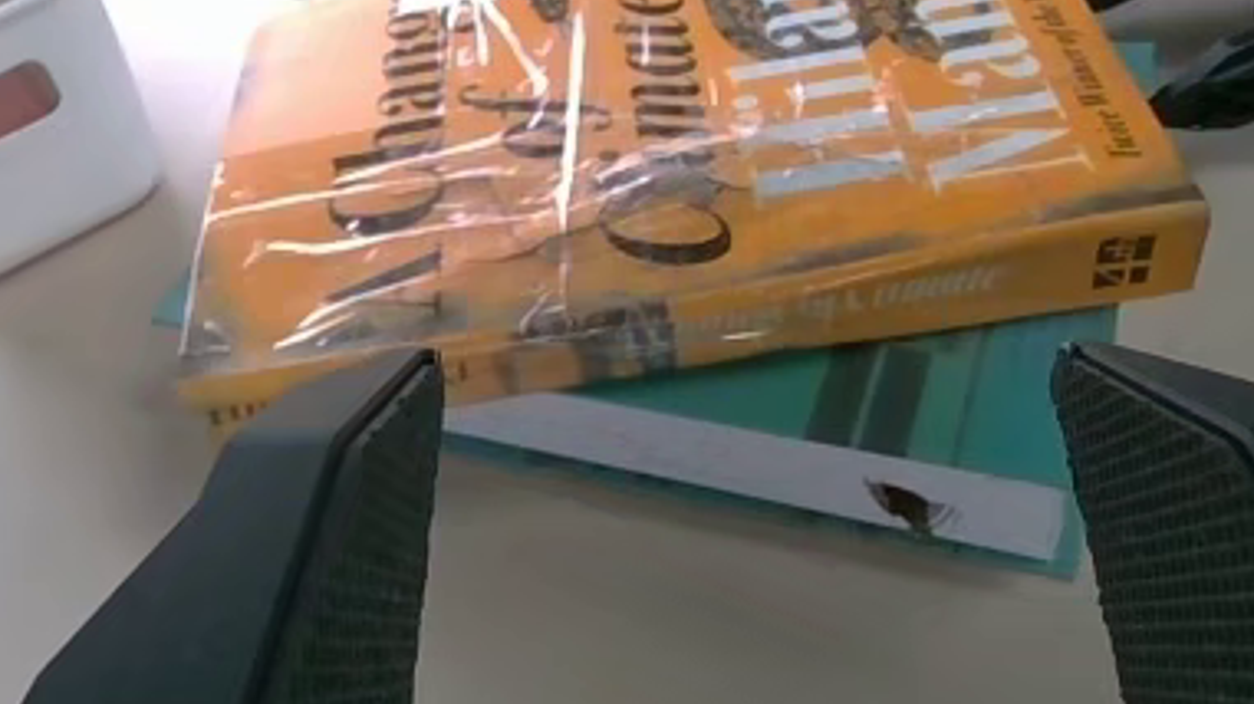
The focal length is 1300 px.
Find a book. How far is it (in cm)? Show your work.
Pixel: (847, 123)
Opposite edges: (206, 228), (1128, 77)
Size in pixels = √((1128 − 206)² + (228 − 77)²) = 934 px
Real size ≈ 22.6 cm
Distance from the camera = focal length × real size / size in pixels = 1300 × 22.6 / 934 = 31.5 cm
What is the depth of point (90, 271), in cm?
41.7
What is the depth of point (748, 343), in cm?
28.3
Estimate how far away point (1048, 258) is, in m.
0.28
